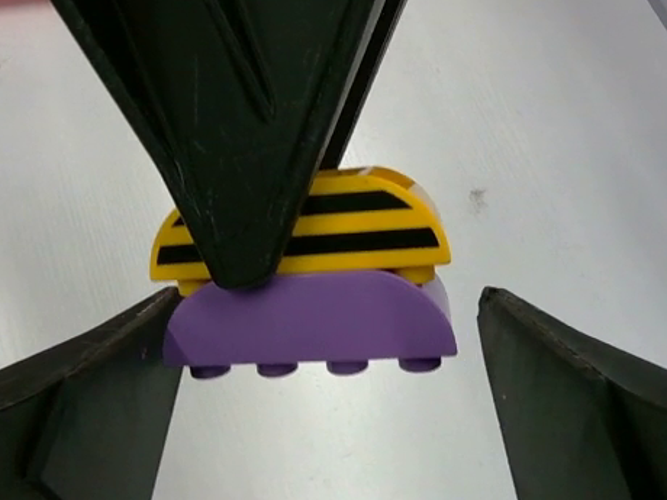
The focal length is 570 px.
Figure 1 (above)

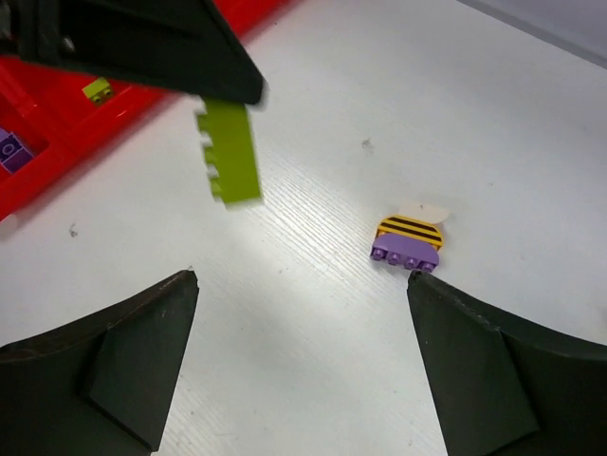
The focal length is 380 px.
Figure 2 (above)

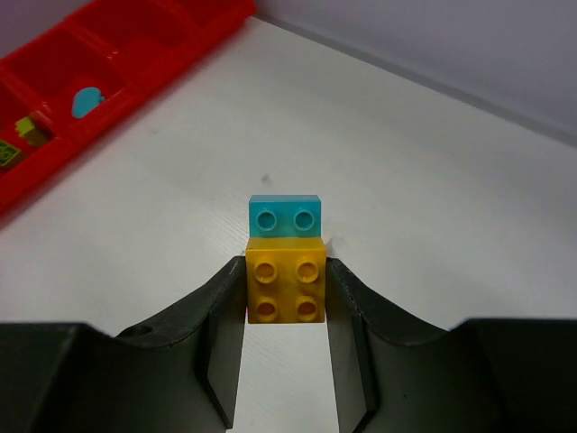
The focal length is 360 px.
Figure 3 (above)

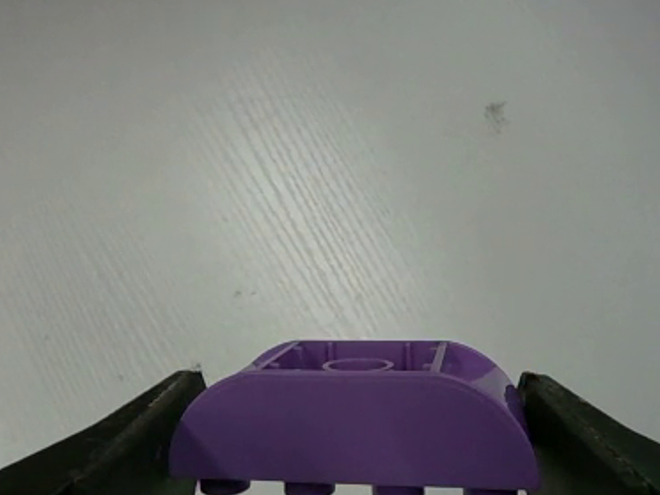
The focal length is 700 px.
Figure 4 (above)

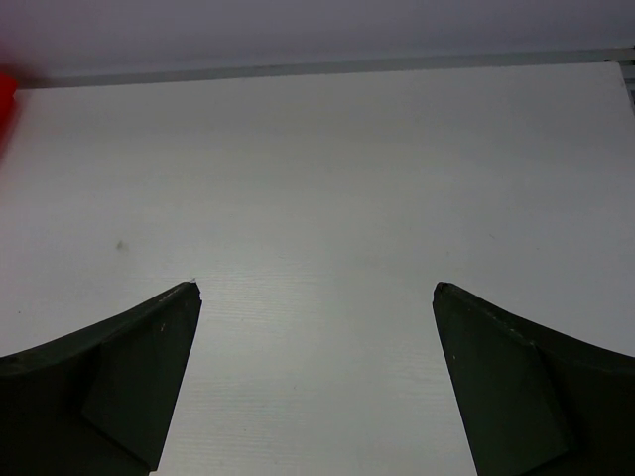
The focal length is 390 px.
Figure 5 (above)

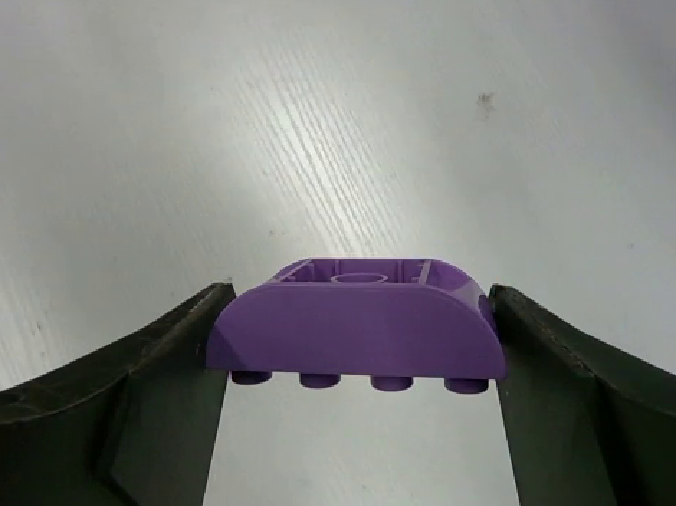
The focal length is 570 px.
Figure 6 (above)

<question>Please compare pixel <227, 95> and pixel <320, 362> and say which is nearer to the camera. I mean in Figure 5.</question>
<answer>That would be pixel <320, 362>.</answer>
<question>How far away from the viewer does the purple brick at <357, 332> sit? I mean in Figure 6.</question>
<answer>Depth: 4.5 inches.</answer>
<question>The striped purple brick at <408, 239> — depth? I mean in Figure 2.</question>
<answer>The depth is 13.9 inches.</answer>
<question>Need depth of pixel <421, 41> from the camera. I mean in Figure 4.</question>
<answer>I'd estimate 16.1 inches.</answer>
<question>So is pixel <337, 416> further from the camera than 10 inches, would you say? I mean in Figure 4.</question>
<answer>No</answer>
